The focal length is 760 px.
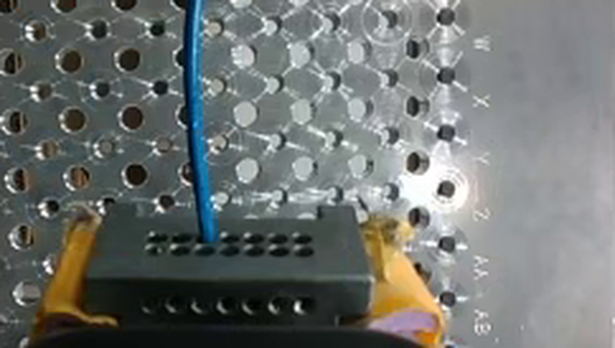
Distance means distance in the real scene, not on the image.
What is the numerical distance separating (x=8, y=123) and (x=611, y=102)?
22.1cm

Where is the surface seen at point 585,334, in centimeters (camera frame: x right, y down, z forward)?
(10.6, 6.2, 30.5)

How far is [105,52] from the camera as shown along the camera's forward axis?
0.27 meters

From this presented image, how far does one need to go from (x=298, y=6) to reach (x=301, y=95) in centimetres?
3.1

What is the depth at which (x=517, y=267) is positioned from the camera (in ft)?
0.98

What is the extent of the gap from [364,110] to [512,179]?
62 millimetres

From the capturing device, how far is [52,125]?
10.48 inches

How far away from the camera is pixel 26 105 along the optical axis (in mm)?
264

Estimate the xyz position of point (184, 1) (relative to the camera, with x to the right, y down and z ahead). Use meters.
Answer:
(-0.044, -0.062, 0.273)

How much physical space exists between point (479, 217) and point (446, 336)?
0.156ft

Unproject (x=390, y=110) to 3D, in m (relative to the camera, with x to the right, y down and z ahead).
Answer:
(0.030, -0.023, 0.288)

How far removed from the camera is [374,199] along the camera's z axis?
0.29 meters

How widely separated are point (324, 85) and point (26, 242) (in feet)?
0.41

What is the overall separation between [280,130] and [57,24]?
3.45 inches

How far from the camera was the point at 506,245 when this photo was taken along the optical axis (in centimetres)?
29.8

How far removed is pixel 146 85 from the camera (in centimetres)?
27.0

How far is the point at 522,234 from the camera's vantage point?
0.30 m

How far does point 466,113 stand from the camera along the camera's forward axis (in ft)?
0.96
